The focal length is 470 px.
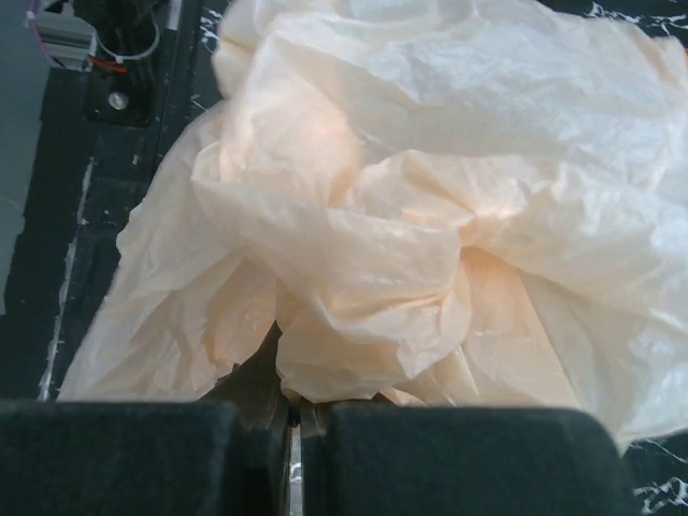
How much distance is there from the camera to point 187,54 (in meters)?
0.518

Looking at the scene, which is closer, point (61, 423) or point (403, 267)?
point (61, 423)

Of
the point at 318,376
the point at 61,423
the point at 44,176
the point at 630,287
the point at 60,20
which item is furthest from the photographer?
the point at 60,20

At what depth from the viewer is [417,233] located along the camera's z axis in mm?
99

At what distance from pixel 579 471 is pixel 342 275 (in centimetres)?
6.7

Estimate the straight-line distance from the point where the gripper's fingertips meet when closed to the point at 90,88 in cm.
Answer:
46.2

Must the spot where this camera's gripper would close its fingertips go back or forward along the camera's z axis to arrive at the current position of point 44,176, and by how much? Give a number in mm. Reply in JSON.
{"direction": "forward", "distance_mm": 302}

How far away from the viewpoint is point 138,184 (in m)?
0.472

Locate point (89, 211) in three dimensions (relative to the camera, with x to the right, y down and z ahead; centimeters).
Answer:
(-26.0, -4.8, 45.4)

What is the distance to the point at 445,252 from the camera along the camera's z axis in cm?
10.1

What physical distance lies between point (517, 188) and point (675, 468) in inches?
23.18

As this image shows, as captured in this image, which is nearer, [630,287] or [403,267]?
[403,267]

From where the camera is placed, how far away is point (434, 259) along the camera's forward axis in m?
0.100

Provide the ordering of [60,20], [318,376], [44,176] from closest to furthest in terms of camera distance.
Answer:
[318,376] < [44,176] < [60,20]

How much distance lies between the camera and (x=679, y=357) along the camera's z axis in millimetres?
132

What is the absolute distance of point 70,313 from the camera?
0.429 m

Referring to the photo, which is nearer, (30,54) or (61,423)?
(61,423)

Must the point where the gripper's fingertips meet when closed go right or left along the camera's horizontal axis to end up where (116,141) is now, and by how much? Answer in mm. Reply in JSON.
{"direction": "left", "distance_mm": 227}

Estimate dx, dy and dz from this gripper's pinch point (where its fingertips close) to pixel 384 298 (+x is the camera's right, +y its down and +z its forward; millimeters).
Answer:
(24, -12, -49)

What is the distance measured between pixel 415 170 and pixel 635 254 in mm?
63

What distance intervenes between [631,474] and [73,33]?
2.553ft

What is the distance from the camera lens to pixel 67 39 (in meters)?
0.486

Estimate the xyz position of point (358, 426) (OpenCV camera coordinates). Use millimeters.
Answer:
(1, 12, 34)

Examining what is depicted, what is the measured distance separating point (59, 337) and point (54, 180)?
0.161 meters

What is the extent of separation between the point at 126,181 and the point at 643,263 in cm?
46.7

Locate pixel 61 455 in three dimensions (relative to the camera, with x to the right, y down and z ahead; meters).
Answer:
(-0.020, 0.014, 0.030)

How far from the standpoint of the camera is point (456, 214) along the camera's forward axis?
0.353 feet
